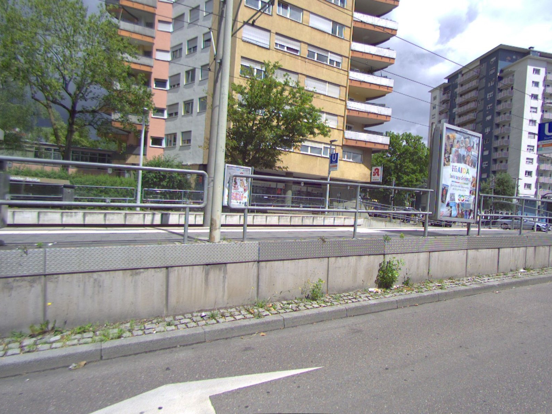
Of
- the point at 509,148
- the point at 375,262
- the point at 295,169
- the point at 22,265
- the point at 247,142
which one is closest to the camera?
the point at 22,265

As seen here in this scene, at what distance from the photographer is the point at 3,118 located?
2898 cm

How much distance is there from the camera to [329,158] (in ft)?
60.8

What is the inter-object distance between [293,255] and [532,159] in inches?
3557

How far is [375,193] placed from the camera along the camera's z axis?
44882 millimetres

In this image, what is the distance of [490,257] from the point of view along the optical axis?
7.45 metres

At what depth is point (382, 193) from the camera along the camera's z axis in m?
42.4

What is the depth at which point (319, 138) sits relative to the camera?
31.5 metres

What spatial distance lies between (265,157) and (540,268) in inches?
817

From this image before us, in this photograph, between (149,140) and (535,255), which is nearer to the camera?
(535,255)

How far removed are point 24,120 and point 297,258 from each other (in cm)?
3233

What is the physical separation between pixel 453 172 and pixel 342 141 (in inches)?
1038

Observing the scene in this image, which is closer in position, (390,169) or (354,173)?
(354,173)

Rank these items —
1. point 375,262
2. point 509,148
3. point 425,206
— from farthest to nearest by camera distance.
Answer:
point 509,148 → point 425,206 → point 375,262

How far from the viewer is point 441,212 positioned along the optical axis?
6.67m

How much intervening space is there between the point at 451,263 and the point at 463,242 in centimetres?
55

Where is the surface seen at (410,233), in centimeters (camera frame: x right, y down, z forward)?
(276, 52, 683)

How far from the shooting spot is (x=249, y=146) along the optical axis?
77.8 feet

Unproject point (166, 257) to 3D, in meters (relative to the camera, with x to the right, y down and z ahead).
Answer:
(-1.31, 0.59, 4.17)

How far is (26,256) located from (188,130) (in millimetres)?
29677

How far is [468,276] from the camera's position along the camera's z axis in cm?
672

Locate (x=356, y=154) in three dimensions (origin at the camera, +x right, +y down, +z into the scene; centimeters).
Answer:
(848, -525, 3522)

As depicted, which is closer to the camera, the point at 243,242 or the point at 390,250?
the point at 243,242
